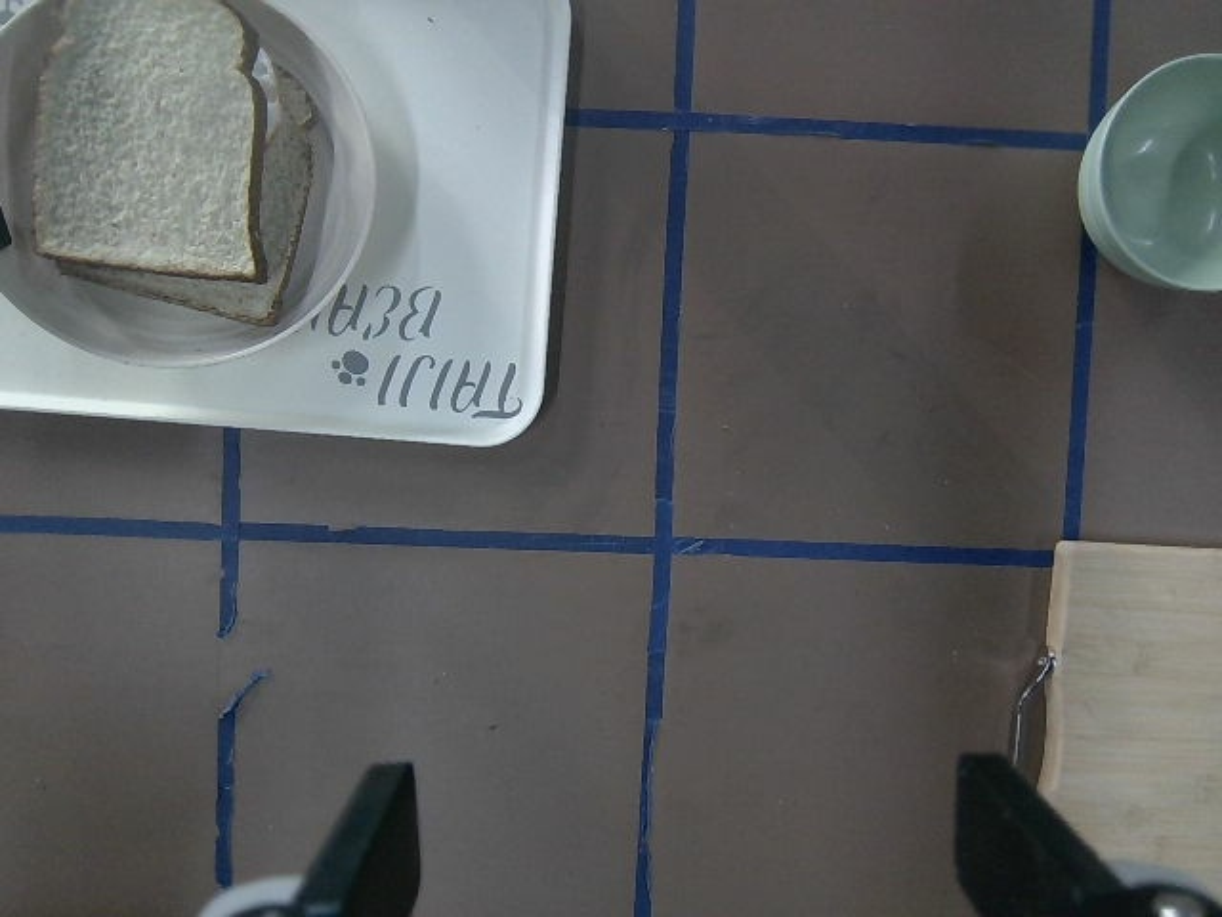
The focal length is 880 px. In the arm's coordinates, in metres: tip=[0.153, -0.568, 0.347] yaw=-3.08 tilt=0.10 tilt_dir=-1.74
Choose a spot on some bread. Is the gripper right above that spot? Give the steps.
Bread: pixel (149, 100)
Spot straight below the gripper: (626, 561)
Offset right in the image ≈ -0.227 m
Offset up in the image ≈ 0.234 m
Image right, in the arm's axes = (cos(yaw), sin(yaw)) = (cos(-3.08), sin(-3.08)) = (-0.998, -0.062)
Image up, in the arm's axes = (-sin(yaw), cos(yaw)) = (0.062, -0.998)
Move = offset right * image right + offset up * image up = -0.227 * (-0.998, -0.062) + 0.234 * (0.062, -0.998) = (0.241, -0.219) m
Goal = tip + move = (0.153, -0.568) + (0.241, -0.219) = (0.394, -0.787) m
Distance to move = sqrt(0.241^2 + (-0.219)^2) = 0.326 m
Lined up (within 0.02 m)? 0.326 >= 0.02, so no
